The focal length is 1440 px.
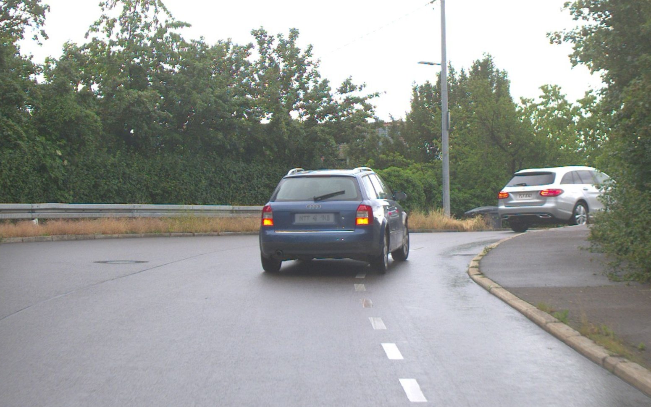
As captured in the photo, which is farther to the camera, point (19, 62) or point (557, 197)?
point (19, 62)

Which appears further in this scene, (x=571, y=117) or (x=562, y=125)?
(x=571, y=117)

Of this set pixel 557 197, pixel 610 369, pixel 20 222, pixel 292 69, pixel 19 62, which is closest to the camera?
pixel 610 369

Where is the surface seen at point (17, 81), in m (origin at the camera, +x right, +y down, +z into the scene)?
(-7.25, -2.86, 33.77)

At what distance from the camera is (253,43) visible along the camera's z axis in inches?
1672

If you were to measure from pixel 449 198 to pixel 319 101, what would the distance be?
674cm

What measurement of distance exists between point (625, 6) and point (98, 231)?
14.4 meters

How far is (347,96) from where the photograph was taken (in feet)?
144

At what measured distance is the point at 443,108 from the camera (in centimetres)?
5308

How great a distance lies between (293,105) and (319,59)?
183 centimetres

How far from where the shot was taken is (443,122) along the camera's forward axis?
52.8 m

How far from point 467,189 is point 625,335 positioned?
118 ft

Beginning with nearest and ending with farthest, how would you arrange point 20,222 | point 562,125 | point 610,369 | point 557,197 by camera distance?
point 610,369 → point 20,222 → point 557,197 → point 562,125

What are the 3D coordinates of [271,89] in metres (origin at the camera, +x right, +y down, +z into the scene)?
(-1.70, -3.54, 44.84)

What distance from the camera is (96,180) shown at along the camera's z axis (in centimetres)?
3618

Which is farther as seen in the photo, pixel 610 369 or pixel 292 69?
pixel 292 69

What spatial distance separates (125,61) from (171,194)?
423 centimetres

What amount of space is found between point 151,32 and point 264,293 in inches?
935

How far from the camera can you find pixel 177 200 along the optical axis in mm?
38556

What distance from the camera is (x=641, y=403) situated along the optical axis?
30.2 ft

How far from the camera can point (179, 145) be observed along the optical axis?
39927 mm

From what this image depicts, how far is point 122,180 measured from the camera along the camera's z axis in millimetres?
36879

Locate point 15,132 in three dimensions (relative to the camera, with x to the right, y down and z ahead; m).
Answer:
(-7.01, -1.59, 32.45)
